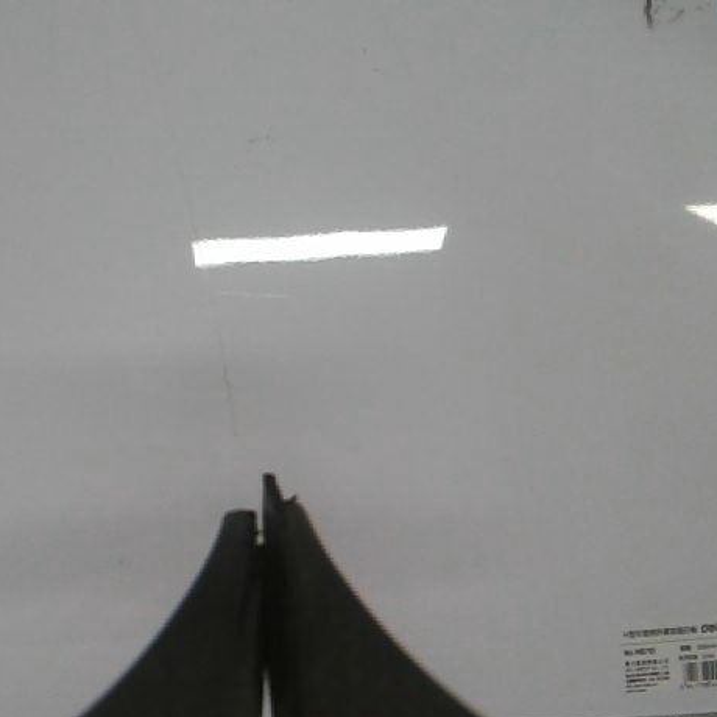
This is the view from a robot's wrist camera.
To center the small printed label at x=666, y=658 on the tool axis, the gripper moves 0.170 meters to the right and 0.163 meters down.
Measured from the camera, the small printed label at x=666, y=658 is 0.327 meters away.
